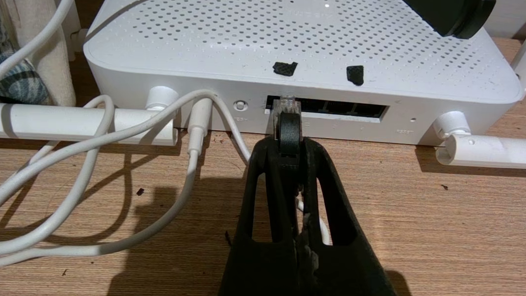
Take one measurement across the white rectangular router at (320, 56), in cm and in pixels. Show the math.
True size ≈ 19.6 cm
Endpoints: (87, 40), (512, 70)
Apparent size = √((512 - 87)² + (70 - 40)²) = 426 px
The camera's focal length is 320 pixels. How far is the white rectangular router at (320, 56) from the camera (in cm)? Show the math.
Distance = focal length × true size / apparent size = 320 × 19.6 / 426 = 14.7 cm
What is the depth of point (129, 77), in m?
0.130
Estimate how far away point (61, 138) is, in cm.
12.6
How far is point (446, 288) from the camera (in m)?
0.126
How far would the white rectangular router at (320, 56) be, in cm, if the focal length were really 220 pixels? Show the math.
Distance = focal length × true size / apparent size = 220 × 19.6 / 426 = 10.1 cm
